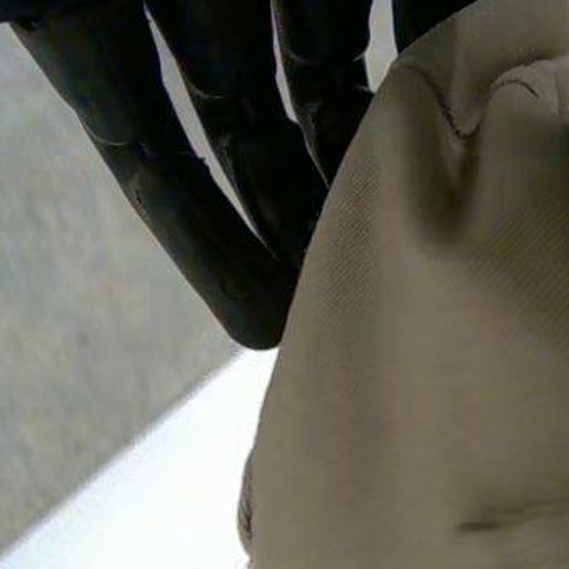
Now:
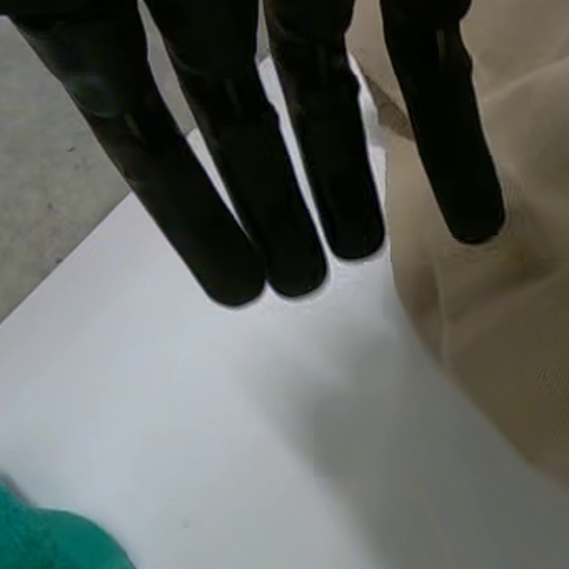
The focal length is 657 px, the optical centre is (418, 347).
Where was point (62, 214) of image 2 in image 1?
[152, 393]
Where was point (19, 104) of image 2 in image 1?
[134, 307]
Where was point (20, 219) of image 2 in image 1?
[119, 396]
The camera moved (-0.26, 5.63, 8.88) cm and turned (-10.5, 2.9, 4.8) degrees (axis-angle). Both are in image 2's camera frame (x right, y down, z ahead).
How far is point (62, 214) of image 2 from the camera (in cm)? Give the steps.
Same point in image 1: (152, 393)
Lens distortion: small
Corrected for the turn = (152, 393) rotated by (10.5, -2.9, -4.8) degrees = (112, 296)
Shift in y = 296 - 214 = 82 px
Pixels from centre = 296 - 347 = -51 px
Depth = (focal length * move down - pixels from centre * move ahead) / shift = (657 * 5.63 - (-51) * 8.88) / 82 = (3698.91 - (-452.88)) / 82 = 4151.79 / 82 = 50.6 cm
